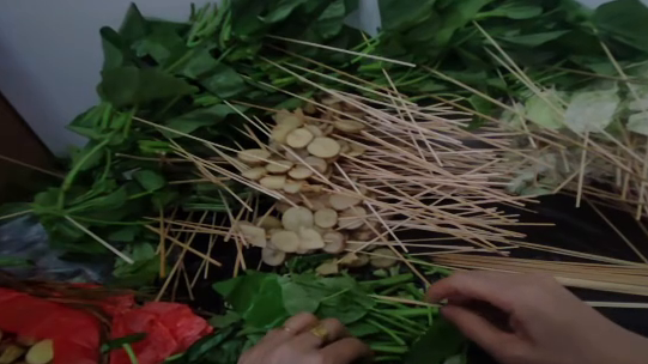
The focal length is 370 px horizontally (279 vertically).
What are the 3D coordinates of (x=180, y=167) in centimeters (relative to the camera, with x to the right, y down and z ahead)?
(-17.6, -1.9, 48.9)

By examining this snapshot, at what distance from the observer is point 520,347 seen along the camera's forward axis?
0.193 meters

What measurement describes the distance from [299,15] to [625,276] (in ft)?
1.689

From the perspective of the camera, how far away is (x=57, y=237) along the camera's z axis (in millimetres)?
434

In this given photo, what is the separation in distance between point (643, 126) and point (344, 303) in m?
0.404

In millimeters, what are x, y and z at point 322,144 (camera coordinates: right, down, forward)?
(0, -50, 414)

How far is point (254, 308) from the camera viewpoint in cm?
32.6

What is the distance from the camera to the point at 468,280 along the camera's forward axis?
0.221 metres

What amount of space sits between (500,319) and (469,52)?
407 millimetres

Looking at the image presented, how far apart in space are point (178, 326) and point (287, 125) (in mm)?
287

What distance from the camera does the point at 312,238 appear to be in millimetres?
389

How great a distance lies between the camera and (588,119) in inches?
16.90

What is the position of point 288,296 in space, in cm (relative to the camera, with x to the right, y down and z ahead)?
(-3.1, 13.9, 32.8)

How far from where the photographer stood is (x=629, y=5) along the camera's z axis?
1.370 ft

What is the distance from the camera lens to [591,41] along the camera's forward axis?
0.418 metres

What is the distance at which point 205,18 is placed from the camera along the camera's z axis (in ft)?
1.589
